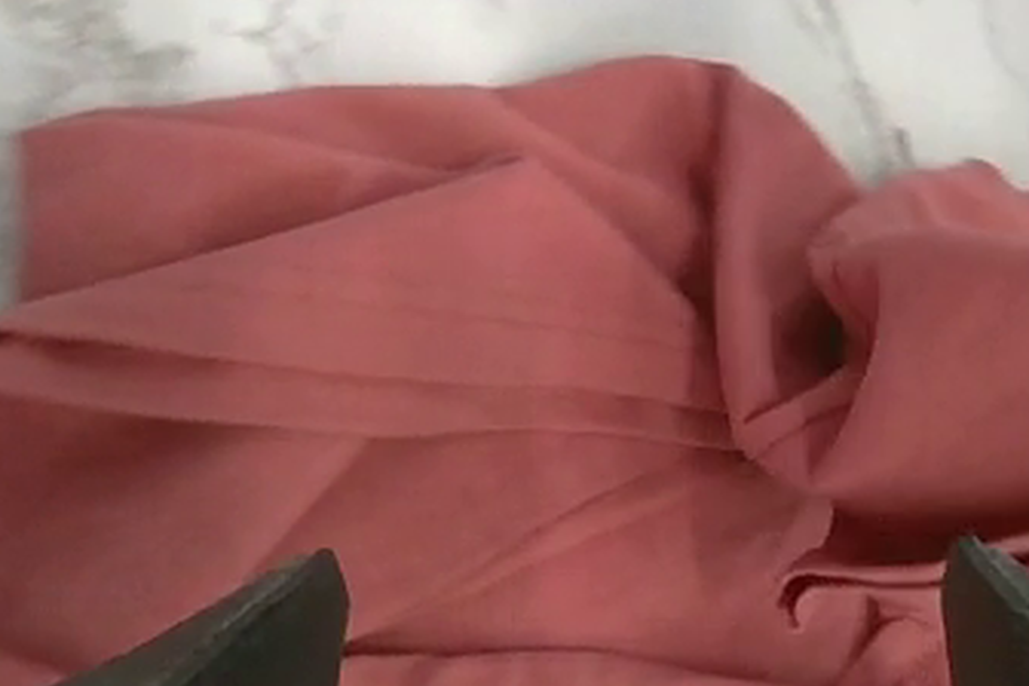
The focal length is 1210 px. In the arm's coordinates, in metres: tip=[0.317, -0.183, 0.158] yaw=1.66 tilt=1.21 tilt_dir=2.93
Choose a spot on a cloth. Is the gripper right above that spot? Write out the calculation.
Cloth: at (638, 408)
Going straight down, the gripper lands at: (235, 636)
Gap right in the image ≈ 0.099 m
Gap up in the image ≈ 0.062 m
Image right, in the arm's axes = (cos(yaw), sin(yaw)) = (cos(1.66), sin(1.66)) = (-0.089, 0.996)
Image up, in the arm's axes = (-sin(yaw), cos(yaw)) = (-0.996, -0.089)
Move = gap right × image right + gap up × image up = 0.099 × (-0.089, 0.996) + 0.062 × (-0.996, -0.089) = (-0.071, 0.093) m
Goal = tip + move = (0.317, -0.183) + (-0.071, 0.093) = (0.246, -0.090) m
Length of the move = √((-0.071)² + 0.093²) = 0.117 m
Lined up (within 0.02 m)? 0.117 ≥ 0.02, so no
